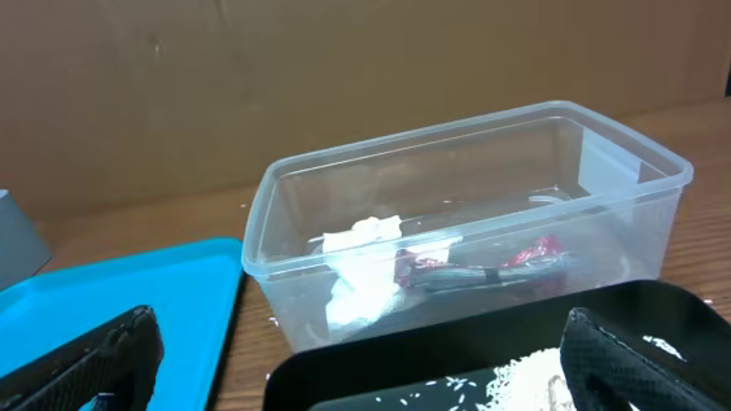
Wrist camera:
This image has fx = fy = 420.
Based on the hand-eye camera, up or down to aim at the black tray at (335, 377)?
Answer:
down
How far forward of the tool tip is the black tray at (335, 377), along the tool axis? Roughly is fine. Spell it out.
Answer:
thirteen centimetres
